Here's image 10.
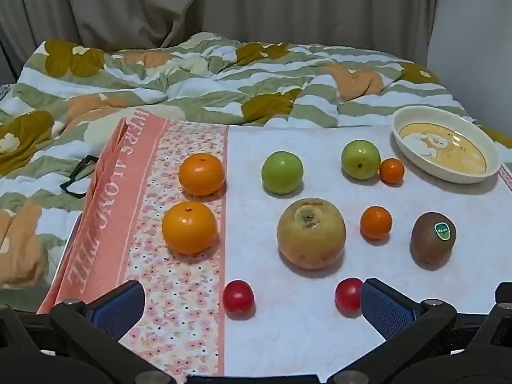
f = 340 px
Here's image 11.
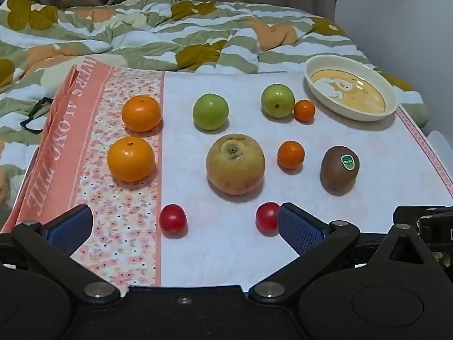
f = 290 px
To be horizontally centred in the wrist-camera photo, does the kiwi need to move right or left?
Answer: Left
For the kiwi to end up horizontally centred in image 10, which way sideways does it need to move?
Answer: Left
